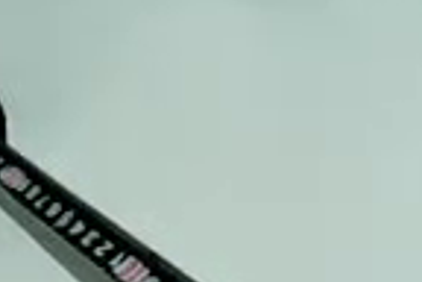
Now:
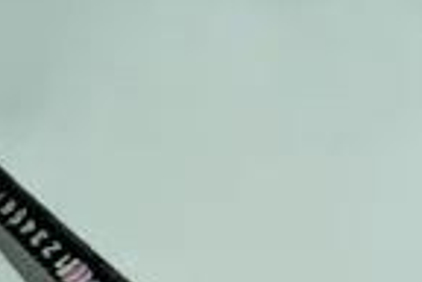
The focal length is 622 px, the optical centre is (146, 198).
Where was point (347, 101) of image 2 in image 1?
[365, 101]
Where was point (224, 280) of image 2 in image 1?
[272, 272]
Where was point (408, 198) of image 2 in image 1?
out of view
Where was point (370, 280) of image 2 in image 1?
[407, 267]
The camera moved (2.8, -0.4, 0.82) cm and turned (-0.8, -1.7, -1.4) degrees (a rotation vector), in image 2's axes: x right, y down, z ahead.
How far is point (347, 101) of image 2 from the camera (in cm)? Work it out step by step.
Match in image 1: (365, 101)
Lens distortion: too large to triangulate
Depth ≈ 34.4 cm
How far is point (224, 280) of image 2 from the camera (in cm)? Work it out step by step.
Match in image 1: (272, 272)
Lens distortion: small
Corrected for the turn = (272, 272) rotated by (0.8, 1.7, 1.4) degrees = (289, 267)
Shift in x = 289 - 224 = 65 px
Pixels from centre = 289 - 146 = 143 px
Depth = (focal length · move right - pixels from centre · move ahead) / shift = (622 · 2.8 - 143 · 0.82) / 65 = (1741.6 - 117.26) / 65 = 1624.34 / 65 = 25.0 cm
